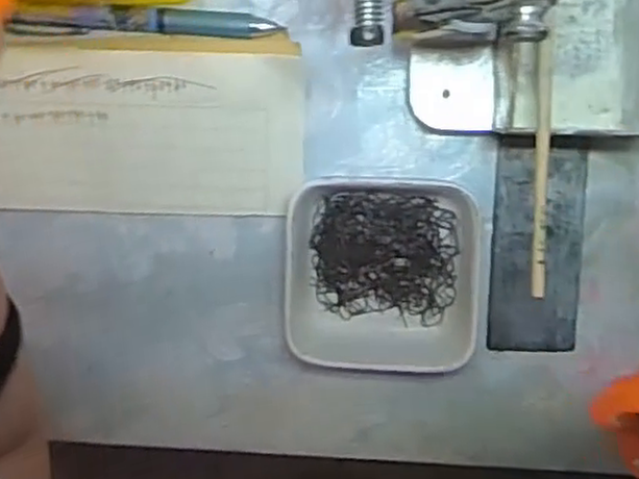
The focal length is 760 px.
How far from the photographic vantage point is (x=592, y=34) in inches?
11.69

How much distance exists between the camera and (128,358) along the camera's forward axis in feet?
1.197

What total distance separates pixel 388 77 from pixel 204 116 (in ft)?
0.271

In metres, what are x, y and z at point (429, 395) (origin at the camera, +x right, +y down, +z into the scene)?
(0.051, 0.072, 0.348)

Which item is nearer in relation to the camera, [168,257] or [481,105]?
[481,105]

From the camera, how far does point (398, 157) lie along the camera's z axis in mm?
336

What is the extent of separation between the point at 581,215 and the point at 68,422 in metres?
0.260

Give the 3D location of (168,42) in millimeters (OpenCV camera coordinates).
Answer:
(-67, -87, 333)

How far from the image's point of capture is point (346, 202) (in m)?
0.330

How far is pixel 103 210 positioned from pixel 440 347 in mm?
166

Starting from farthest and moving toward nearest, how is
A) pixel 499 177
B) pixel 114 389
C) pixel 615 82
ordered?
pixel 114 389 → pixel 499 177 → pixel 615 82

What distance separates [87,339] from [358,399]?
5.23 inches

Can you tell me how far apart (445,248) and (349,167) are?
2.20 inches

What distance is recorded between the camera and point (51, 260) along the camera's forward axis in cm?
35.5

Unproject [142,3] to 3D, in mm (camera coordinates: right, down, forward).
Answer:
(-77, -103, 330)

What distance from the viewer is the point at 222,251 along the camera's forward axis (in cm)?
35.0

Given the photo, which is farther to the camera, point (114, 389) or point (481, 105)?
point (114, 389)

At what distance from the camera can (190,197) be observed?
34.4 cm

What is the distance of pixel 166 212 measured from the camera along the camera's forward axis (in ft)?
1.139

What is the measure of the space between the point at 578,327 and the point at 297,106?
0.158 m

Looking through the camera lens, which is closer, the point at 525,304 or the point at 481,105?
the point at 481,105

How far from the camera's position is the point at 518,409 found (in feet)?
1.116

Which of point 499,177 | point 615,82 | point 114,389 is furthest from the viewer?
point 114,389
